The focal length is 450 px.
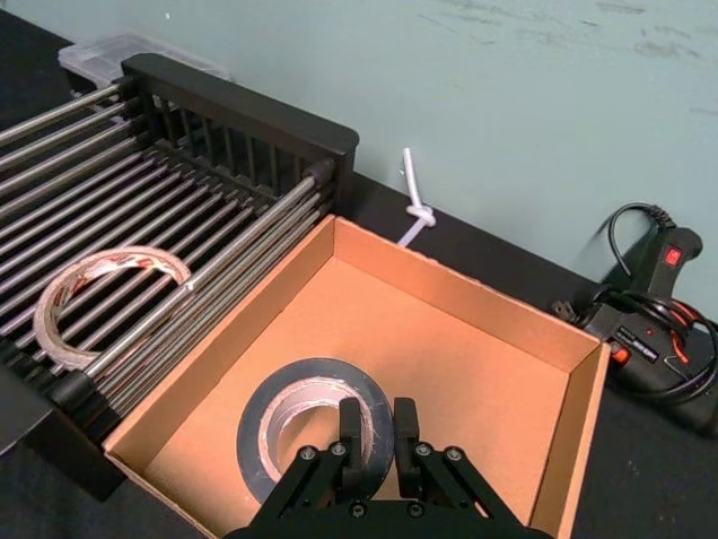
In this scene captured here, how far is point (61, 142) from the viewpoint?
34.0 cm

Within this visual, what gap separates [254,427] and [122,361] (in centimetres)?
6.9

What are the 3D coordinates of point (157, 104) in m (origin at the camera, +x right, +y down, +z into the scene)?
(-0.173, -0.142, 0.383)

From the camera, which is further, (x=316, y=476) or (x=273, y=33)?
(x=273, y=33)

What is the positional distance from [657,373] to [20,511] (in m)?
0.353

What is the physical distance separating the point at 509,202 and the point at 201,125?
268mm

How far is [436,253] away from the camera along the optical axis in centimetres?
35.9

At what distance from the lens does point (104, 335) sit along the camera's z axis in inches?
10.81

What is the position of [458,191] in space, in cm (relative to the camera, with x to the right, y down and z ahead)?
(8.5, -6.7, 38.1)

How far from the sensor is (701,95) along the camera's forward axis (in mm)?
252

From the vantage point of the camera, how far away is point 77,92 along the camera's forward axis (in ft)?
1.531

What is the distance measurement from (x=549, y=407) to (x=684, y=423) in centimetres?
8.1

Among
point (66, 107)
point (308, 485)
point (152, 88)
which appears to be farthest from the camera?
point (152, 88)

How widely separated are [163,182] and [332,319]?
0.645 feet

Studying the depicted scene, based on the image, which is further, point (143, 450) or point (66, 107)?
point (66, 107)

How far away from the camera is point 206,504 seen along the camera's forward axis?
22.3cm

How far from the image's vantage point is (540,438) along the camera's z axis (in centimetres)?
25.9

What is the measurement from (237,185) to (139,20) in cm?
27.3

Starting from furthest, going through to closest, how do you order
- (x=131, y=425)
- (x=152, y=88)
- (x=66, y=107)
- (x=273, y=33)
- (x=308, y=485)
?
(x=273, y=33) → (x=152, y=88) → (x=66, y=107) → (x=131, y=425) → (x=308, y=485)

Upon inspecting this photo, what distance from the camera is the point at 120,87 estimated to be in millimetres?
357

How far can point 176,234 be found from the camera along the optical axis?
34.4 centimetres

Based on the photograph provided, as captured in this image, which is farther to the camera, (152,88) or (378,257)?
(152,88)

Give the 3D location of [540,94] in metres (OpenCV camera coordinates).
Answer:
(0.122, -0.118, 0.298)
